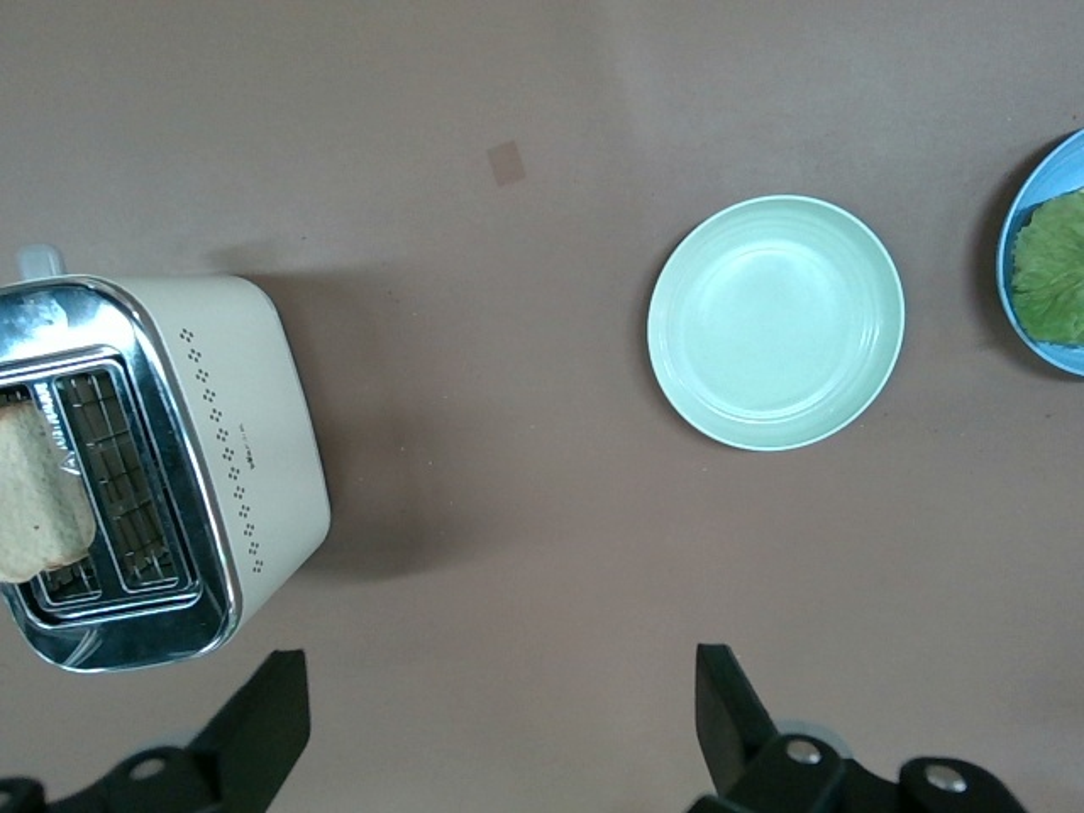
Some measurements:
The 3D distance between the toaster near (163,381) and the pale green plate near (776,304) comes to 437 millimeters.
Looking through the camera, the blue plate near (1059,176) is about 493 millimeters away.
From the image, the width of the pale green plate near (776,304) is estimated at 198 millimeters.
